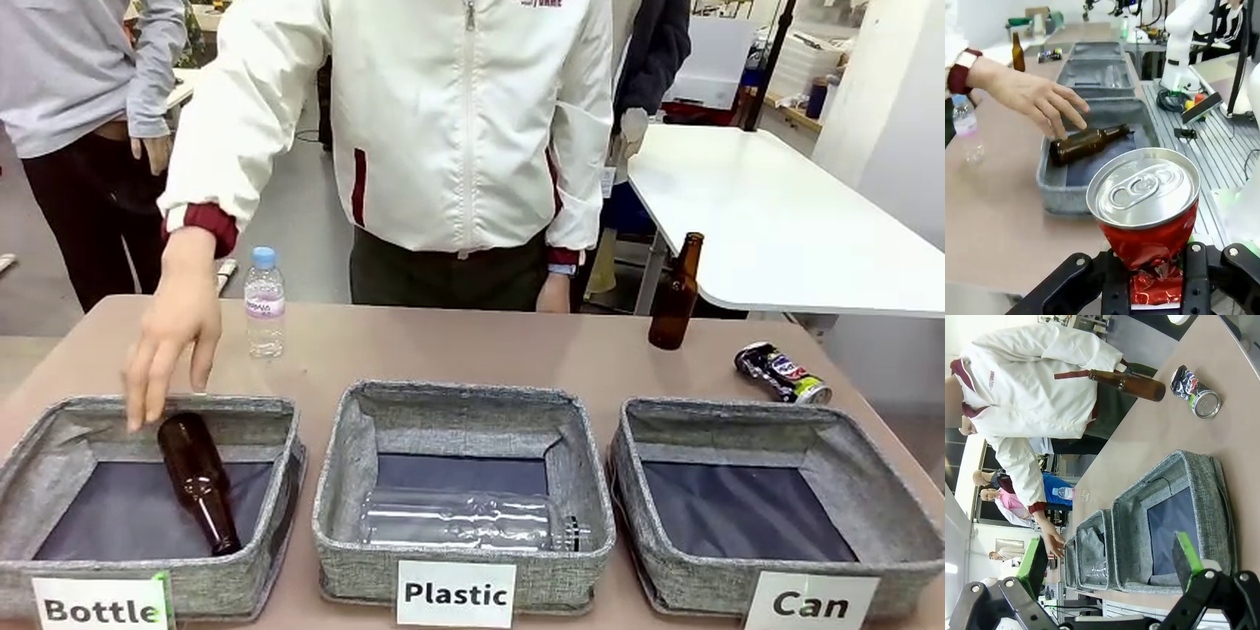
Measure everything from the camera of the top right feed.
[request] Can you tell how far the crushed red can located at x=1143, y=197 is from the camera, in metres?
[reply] 0.096
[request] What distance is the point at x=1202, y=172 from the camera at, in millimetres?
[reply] 670
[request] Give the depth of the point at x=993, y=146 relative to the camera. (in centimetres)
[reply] 55.5
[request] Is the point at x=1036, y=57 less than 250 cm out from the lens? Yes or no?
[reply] yes
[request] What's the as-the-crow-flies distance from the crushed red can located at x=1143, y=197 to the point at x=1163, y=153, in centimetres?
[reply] 3.0
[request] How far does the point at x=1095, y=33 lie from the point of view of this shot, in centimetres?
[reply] 171.3
